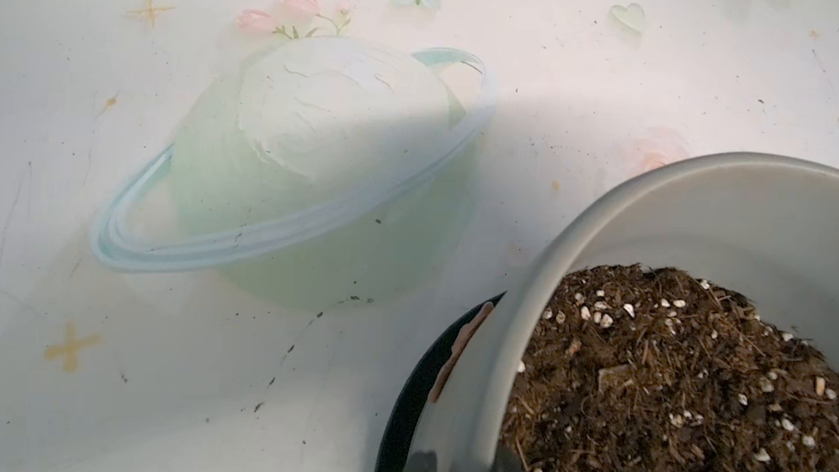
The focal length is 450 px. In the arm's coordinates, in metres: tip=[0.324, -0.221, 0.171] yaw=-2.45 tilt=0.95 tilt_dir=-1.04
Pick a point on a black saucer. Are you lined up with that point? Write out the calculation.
Black saucer: pixel (397, 437)
Going straight down, the gripper lands at: (394, 449)
Offset right in the image ≈ 0.002 m
Offset up in the image ≈ 0.005 m
Image right, in the arm's axes = (cos(yaw), sin(yaw)) = (cos(-2.45), sin(-2.45)) = (-0.770, -0.638)
Image up, in the arm's axes = (-sin(yaw), cos(yaw)) = (0.638, -0.770)
Move = offset right × image right + offset up × image up = 0.002 × (-0.770, -0.638) + 0.005 × (0.638, -0.770) = (0.002, -0.005) m
Target = tip + move = (0.324, -0.221) + (0.002, -0.005) = (0.326, -0.226) m
Length of the move = √(0.002² + (-0.005)²) = 0.005 m
Lined up (within 0.02 m)? 0.005 < 0.02, so yes
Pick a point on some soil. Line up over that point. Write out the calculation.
Soil: pixel (705, 454)
Going straight down, the gripper lands at: (394, 449)
Offset right in the image ≈ 0.097 m
Offset up in the image ≈ -0.001 m
Image right, in the arm's axes = (cos(yaw), sin(yaw)) = (cos(-2.45), sin(-2.45)) = (-0.770, -0.638)
Image up, in the arm's axes = (-sin(yaw), cos(yaw)) = (0.638, -0.770)
Move = offset right × image right + offset up × image up = 0.097 × (-0.770, -0.638) + (-0.001) × (0.638, -0.770) = (-0.075, -0.061) m
Target = tip + move = (0.324, -0.221) + (-0.075, -0.061) = (0.249, -0.282) m
Length of the move = √((-0.075)² + (-0.061)²) = 0.097 m
Already lined up (within 0.02 m)? 0.097 ≥ 0.02, so no
